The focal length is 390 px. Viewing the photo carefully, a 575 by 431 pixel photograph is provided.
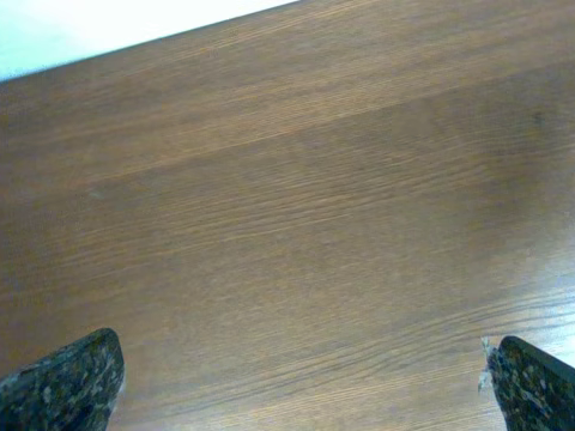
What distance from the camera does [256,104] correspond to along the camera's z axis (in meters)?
0.445

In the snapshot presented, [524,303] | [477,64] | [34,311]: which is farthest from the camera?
[34,311]

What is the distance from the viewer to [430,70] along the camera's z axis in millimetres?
421

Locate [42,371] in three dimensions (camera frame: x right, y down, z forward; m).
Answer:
(-0.044, 0.028, 0.072)

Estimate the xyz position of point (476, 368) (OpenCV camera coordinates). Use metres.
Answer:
(0.194, 0.157, 0.384)

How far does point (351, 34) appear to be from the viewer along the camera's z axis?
43.8 centimetres

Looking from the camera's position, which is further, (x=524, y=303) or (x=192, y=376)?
(x=192, y=376)

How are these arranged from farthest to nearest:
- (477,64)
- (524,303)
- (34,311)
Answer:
1. (34,311)
2. (477,64)
3. (524,303)

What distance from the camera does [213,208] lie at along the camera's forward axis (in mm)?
439

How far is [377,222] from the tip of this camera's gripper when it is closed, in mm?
332

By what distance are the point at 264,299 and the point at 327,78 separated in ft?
0.839

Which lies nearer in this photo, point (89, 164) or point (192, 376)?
point (192, 376)

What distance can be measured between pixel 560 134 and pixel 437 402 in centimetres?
31.3

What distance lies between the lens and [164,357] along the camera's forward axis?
430 millimetres

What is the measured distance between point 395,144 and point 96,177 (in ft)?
1.122

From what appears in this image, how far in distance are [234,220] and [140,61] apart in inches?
8.72

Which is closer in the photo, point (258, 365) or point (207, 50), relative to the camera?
point (258, 365)

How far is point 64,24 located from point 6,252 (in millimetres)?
262

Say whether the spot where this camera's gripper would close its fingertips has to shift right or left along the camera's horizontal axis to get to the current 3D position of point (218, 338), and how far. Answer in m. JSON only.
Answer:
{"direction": "left", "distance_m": 0.079}

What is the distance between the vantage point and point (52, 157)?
0.472 m

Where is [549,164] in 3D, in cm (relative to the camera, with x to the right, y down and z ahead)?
(28.0, -5.5, 39.4)

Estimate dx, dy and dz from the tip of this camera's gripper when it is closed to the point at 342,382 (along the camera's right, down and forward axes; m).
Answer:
(0.051, 0.141, 0.306)

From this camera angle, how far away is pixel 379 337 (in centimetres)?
40.1

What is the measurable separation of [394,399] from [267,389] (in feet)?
0.435

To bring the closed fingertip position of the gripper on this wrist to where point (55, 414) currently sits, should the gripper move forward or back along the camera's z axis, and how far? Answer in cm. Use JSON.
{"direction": "back", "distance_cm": 2.1}

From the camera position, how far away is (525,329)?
0.381 metres

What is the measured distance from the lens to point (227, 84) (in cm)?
45.2
